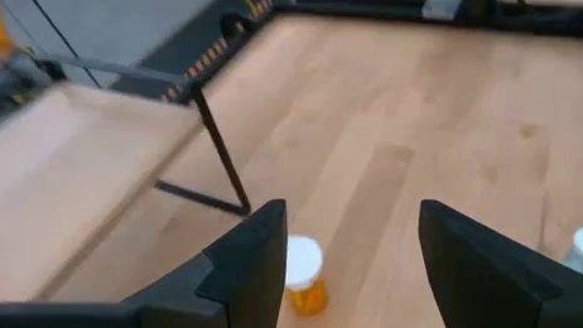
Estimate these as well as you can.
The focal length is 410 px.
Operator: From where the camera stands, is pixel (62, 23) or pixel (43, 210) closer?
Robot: Pixel (43, 210)
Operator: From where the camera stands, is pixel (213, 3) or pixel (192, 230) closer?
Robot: Pixel (192, 230)
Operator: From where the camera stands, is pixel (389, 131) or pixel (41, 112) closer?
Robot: Pixel (41, 112)
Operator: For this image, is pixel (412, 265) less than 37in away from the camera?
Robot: Yes
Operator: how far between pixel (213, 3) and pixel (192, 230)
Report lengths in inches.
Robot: Approx. 108.8in
